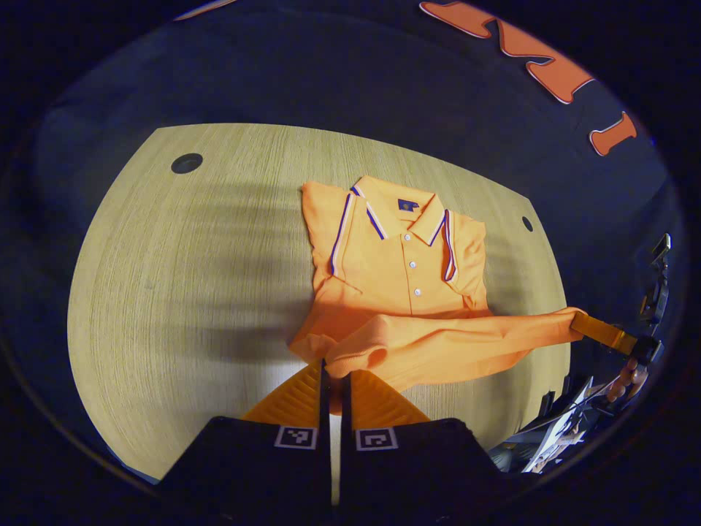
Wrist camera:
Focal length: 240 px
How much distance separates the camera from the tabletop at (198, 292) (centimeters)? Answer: 23.5 cm
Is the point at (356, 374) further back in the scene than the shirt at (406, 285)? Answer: No
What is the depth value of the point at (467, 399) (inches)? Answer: 10.6 in
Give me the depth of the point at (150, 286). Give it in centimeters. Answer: 21.4 cm
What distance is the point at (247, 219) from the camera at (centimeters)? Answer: 29.7 cm
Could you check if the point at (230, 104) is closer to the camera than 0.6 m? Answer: Yes
